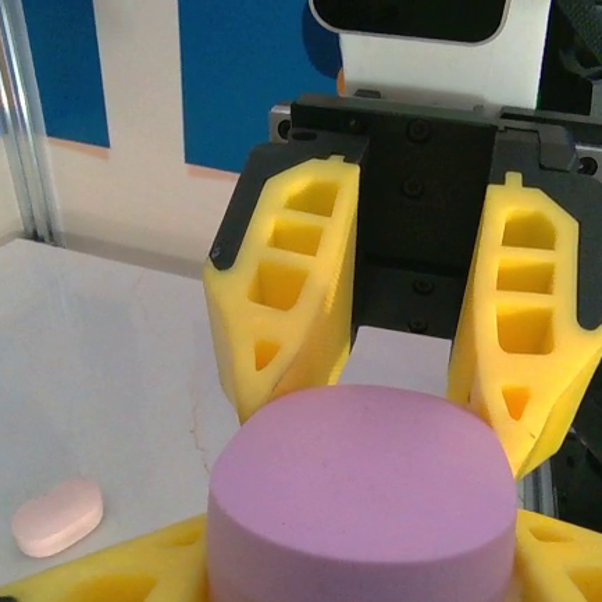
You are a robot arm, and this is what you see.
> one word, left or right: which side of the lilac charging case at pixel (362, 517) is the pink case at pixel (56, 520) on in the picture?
left
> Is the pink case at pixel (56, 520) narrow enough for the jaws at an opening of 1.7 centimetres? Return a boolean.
False
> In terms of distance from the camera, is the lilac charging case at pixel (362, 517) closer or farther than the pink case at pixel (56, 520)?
closer
